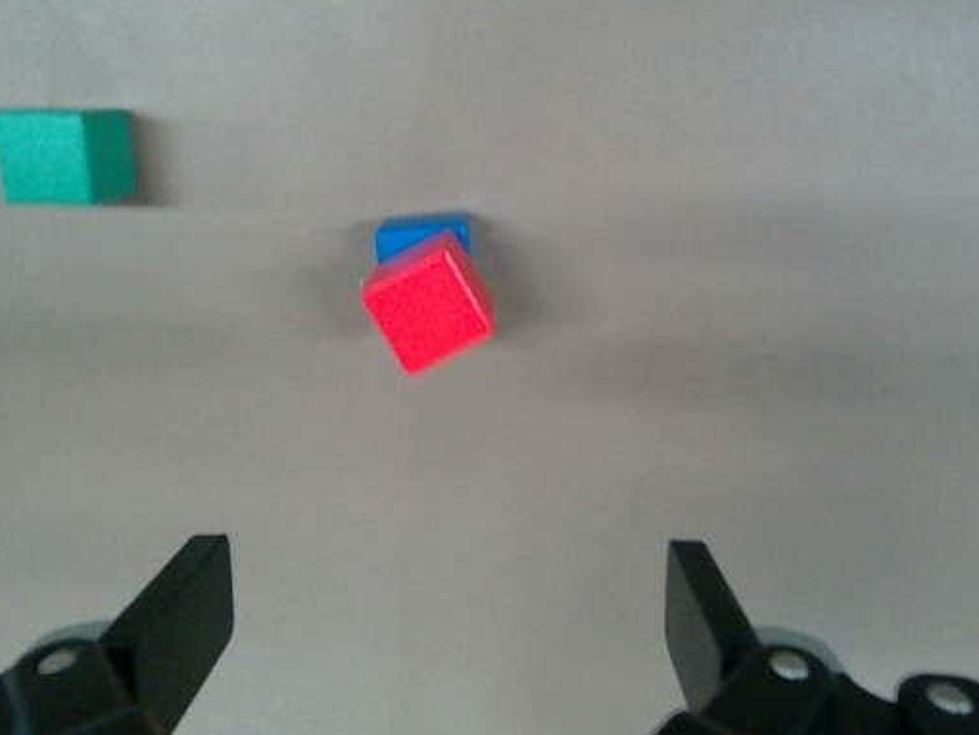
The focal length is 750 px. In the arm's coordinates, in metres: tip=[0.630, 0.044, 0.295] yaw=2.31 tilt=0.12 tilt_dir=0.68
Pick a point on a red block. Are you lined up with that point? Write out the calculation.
Red block: at (427, 296)
Going straight down, the gripper lands at: (482, 317)
Gap right in the image ~ -0.027 m
Gap up in the image ~ 0.011 m
Image right, in the arm's axes = (cos(yaw), sin(yaw)) = (cos(2.31), sin(2.31)) = (-0.674, 0.739)
Image up, in the arm's axes = (-sin(yaw), cos(yaw)) = (-0.739, -0.674)
Move = gap right * image right + gap up * image up = -0.027 * (-0.674, 0.739) + 0.011 * (-0.739, -0.674) = (0.010, -0.027) m
Goal = tip + move = (0.630, 0.044) + (0.010, -0.027) = (0.640, 0.017) m
Length of the move = sqrt(0.010**2 + (-0.027)**2) = 0.029 m
Lined up (within 0.02 m)? 0.029 >= 0.02, so no
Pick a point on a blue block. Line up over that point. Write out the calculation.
Blue block: at (400, 233)
Going straight down, the gripper lands at: (482, 317)
Gap right in the image ~ -0.045 m
Gap up in the image ~ 0.033 m
Image right, in the arm's axes = (cos(yaw), sin(yaw)) = (cos(2.31), sin(2.31)) = (-0.674, 0.739)
Image up, in the arm's axes = (-sin(yaw), cos(yaw)) = (-0.739, -0.674)
Move = gap right * image right + gap up * image up = -0.045 * (-0.674, 0.739) + 0.033 * (-0.739, -0.674) = (0.006, -0.055) m
Goal = tip + move = (0.630, 0.044) + (0.006, -0.055) = (0.636, -0.011) m
Length of the move = sqrt(0.006**2 + (-0.055)**2) = 0.055 m
Lined up before the move (within 0.02 m)? 0.055 >= 0.02, so no
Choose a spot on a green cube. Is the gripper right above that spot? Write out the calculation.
Green cube: at (60, 156)
Going straight down, the gripper lands at: (482, 317)
Gap right in the image ~ -0.221 m
Gap up in the image ~ 0.077 m
Image right, in the arm's axes = (cos(yaw), sin(yaw)) = (cos(2.31), sin(2.31)) = (-0.674, 0.739)
Image up, in the arm's axes = (-sin(yaw), cos(yaw)) = (-0.739, -0.674)
Move = gap right * image right + gap up * image up = -0.221 * (-0.674, 0.739) + 0.077 * (-0.739, -0.674) = (0.092, -0.215) m
Goal = tip + move = (0.630, 0.044) + (0.092, -0.215) = (0.722, -0.171) m
Length of the move = sqrt(0.092**2 + (-0.215)**2) = 0.234 m
Lined up (within 0.02 m)? 0.234 >= 0.02, so no
